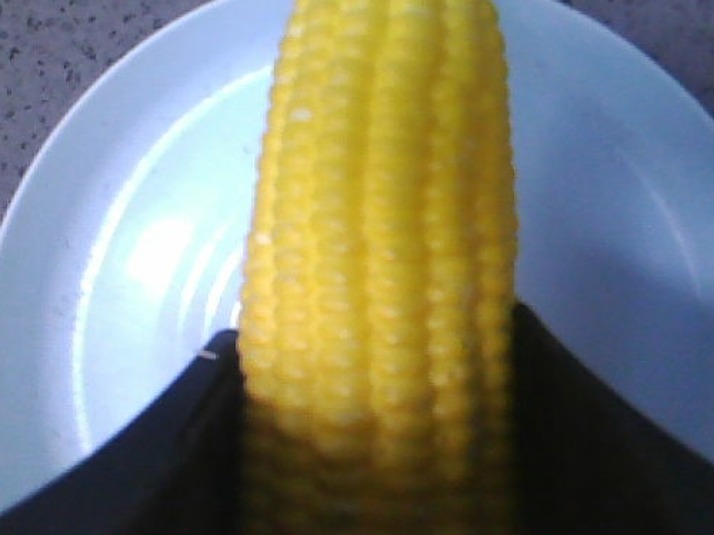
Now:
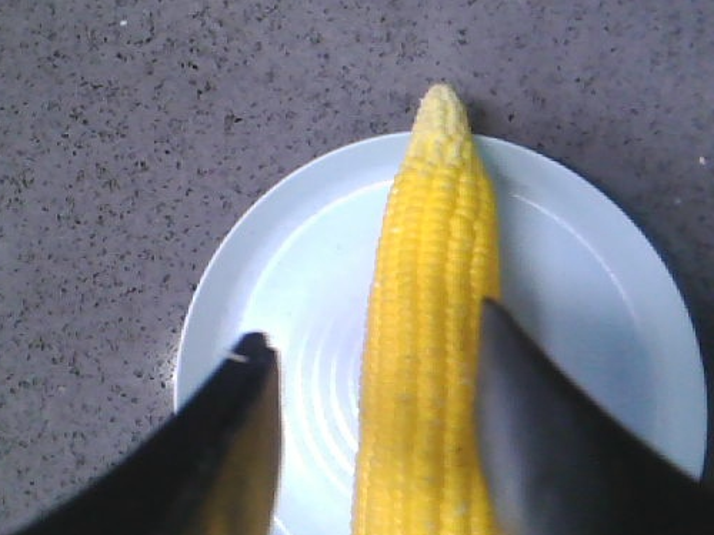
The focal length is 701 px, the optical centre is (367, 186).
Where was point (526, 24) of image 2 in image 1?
out of view
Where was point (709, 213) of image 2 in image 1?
out of view
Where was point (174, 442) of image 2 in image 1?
on the gripper
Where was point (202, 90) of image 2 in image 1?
out of view
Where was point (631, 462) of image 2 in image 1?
on the gripper
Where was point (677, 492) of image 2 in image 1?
on the gripper
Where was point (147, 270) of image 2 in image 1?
out of view
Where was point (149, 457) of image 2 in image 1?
on the gripper
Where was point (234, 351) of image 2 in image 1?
on the gripper
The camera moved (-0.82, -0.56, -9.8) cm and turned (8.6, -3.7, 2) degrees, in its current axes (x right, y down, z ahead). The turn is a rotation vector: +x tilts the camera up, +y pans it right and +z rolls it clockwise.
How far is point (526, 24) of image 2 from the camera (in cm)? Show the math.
Match in image 1: out of view, so can't triangulate
Depth by eye ≈ 28.7 cm
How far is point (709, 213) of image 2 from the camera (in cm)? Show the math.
Match in image 1: out of view, so can't triangulate
Depth by eye ≈ 25.8 cm
